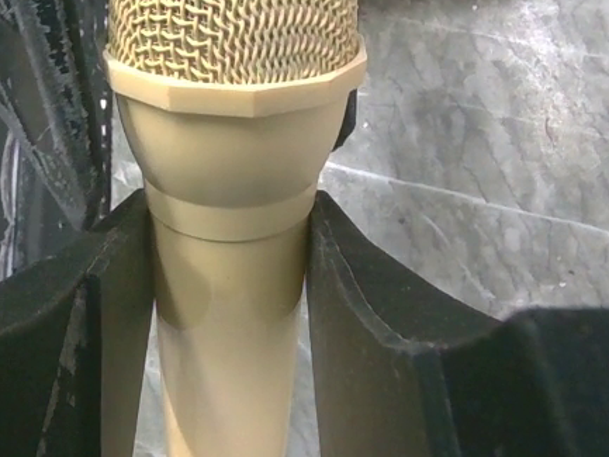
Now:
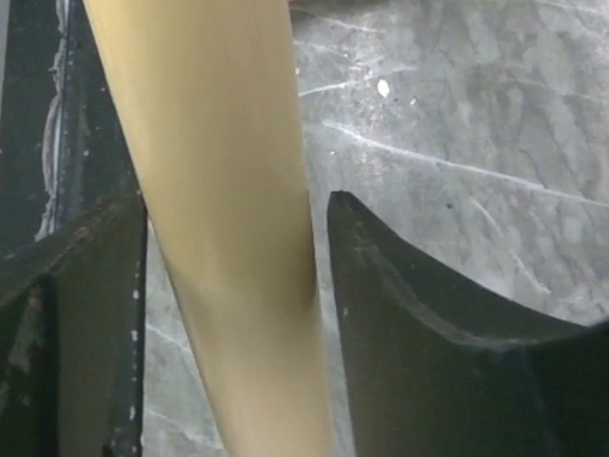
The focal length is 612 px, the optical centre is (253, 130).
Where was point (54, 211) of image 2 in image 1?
[12, 238]
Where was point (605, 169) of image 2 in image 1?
[539, 183]
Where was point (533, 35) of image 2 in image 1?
[472, 64]
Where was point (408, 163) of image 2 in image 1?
[362, 182]
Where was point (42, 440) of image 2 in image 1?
on the gripper
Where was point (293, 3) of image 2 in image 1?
hidden
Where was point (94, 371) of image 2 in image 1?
on the gripper
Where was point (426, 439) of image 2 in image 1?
on the gripper
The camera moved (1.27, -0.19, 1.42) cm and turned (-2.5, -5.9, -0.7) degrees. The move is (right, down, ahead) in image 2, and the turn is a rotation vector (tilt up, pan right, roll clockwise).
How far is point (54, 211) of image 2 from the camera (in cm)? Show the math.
Same point in image 1: (12, 238)
Lens distortion: small
Without the rotation = (12, 238) rotated by (2.5, 5.9, 0.7) degrees = (82, 205)
Parallax in x = 82 - 54 = 28 px
Pixels from centre = 82 - 253 = -171 px
Depth = (focal length * move right - pixels from centre * move ahead) / parallax = (612 * 1.27 - (-171) * 1.42) / 28 = (777.24 - (-242.82)) / 28 = 1020.06 / 28 = 36.4 cm
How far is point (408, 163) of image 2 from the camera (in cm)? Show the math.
Same point in image 1: (362, 182)
Lens distortion: small
Without the rotation = (362, 182) rotated by (2.5, 5.9, 0.7) degrees = (428, 158)
Parallax in x = 428 - 408 = 20 px
Pixels from centre = 428 - 253 = 175 px
Depth = (focal length * move right - pixels from centre * move ahead) / parallax = (612 * 1.27 - 175 * 1.42) / 20 = (777.24 - 248.5) / 20 = 528.74 / 20 = 26.4 cm
